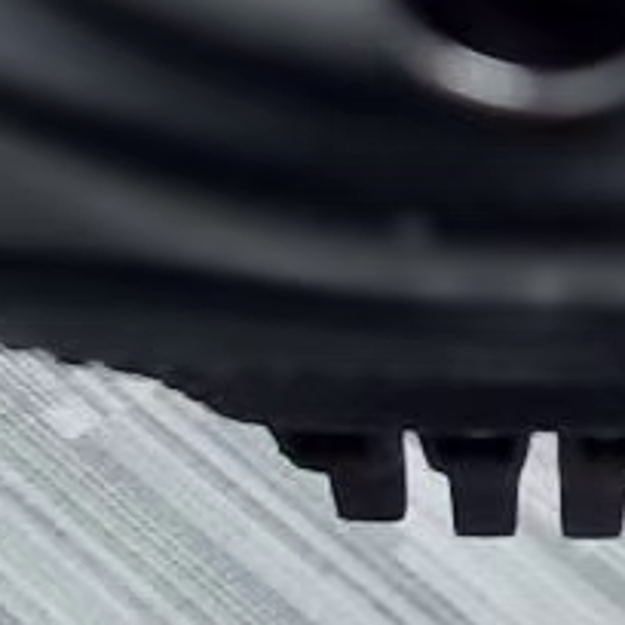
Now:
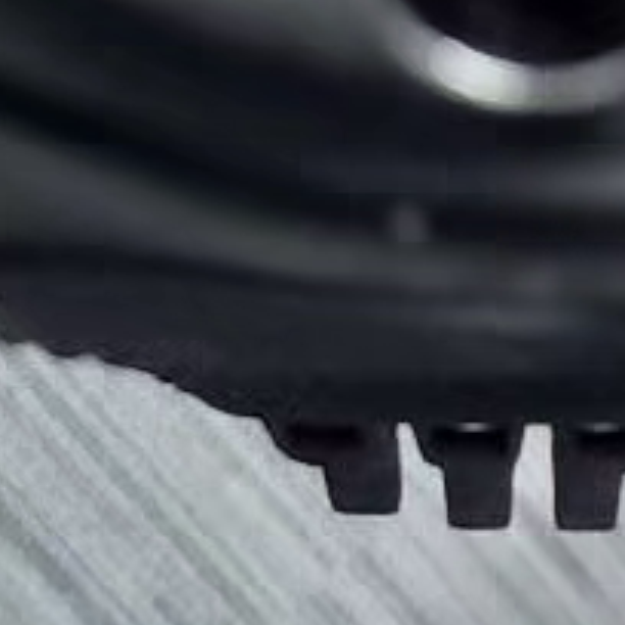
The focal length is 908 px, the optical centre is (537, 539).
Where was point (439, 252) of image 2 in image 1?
on the gripper
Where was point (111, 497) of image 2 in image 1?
out of view
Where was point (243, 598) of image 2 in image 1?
out of view
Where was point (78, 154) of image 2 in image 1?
on the gripper
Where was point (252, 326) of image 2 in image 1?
on the gripper
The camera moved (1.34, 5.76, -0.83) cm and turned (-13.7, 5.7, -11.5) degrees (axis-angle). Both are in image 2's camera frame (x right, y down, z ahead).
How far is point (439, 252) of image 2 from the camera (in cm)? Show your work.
Same point in image 1: it moves with the camera, so can't triangulate
Estimated depth ≈ 5.1 cm
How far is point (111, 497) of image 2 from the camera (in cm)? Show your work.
Same point in image 1: out of view, so can't triangulate
Estimated depth ≈ 62.0 cm
